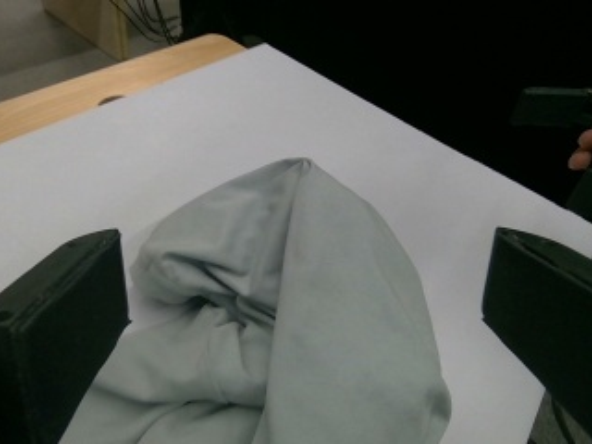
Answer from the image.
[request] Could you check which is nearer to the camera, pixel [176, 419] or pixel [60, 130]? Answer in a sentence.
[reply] Looking at pixel [176, 419] and pixel [60, 130], what sits nearer the lens is pixel [176, 419].
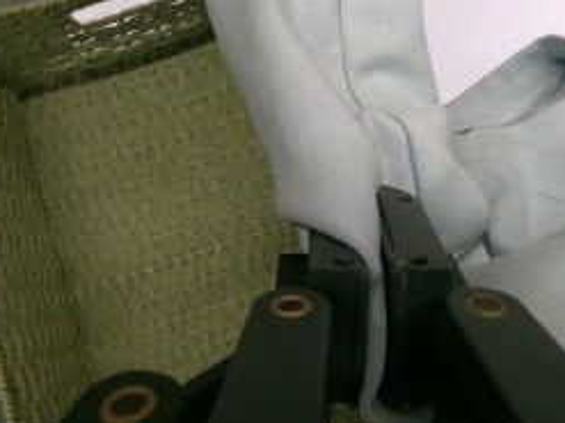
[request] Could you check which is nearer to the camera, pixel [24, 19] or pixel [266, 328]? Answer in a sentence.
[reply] Looking at pixel [24, 19] and pixel [266, 328], what sits nearer the lens is pixel [266, 328].
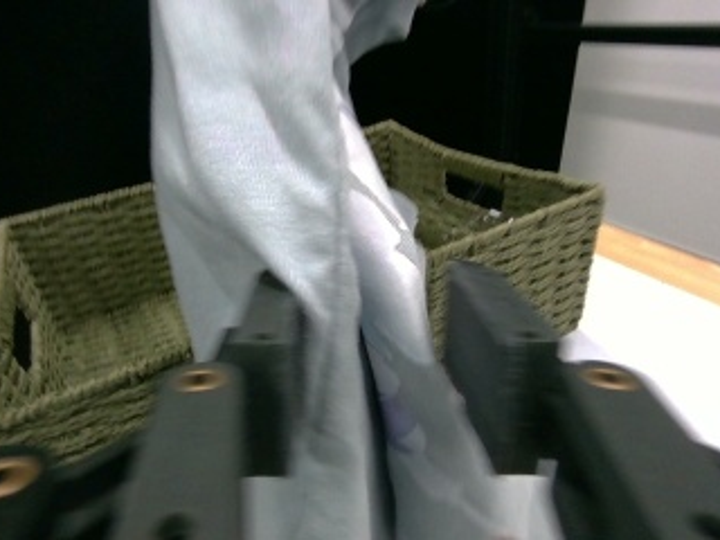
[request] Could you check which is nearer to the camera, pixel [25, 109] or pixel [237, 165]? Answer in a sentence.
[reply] Looking at pixel [25, 109] and pixel [237, 165], what sits nearer the lens is pixel [237, 165].
